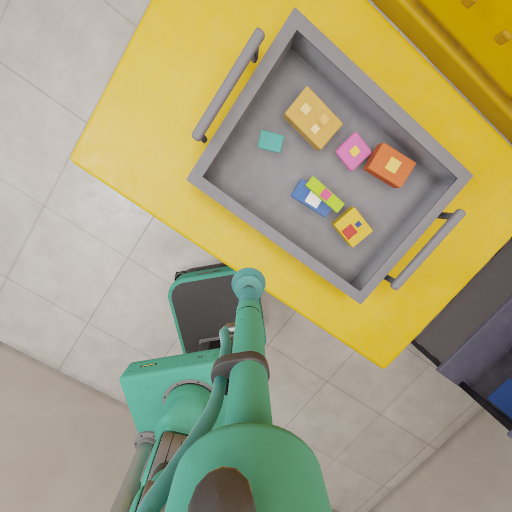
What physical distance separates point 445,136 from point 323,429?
2.09 m

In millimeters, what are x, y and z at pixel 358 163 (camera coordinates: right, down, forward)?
(301, -271, 700)

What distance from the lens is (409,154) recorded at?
0.71 meters

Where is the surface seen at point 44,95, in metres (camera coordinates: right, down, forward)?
(-1.130, -0.857, 1.274)

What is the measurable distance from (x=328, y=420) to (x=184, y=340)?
4.477 ft

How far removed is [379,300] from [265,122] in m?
0.69

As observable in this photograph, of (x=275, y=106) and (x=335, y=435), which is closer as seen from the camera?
(x=275, y=106)

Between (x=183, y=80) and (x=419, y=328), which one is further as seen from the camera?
(x=419, y=328)

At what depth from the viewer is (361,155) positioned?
2.278ft

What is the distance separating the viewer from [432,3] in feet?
2.08

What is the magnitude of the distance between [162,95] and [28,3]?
1.28 m

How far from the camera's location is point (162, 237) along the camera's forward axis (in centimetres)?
147.9

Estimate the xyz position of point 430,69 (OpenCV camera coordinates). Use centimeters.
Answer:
(49.3, -52.7, 67.4)

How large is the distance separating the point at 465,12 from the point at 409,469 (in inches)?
115.11

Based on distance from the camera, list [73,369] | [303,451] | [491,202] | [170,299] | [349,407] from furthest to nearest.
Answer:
[349,407]
[73,369]
[170,299]
[491,202]
[303,451]

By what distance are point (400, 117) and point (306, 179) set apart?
0.27 metres

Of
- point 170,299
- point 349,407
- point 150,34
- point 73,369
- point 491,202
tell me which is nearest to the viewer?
point 150,34

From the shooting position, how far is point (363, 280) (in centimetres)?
75.3

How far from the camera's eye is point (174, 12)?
62.1 centimetres

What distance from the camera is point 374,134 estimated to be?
699mm

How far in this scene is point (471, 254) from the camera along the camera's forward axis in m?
0.81

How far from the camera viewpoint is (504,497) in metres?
1.55
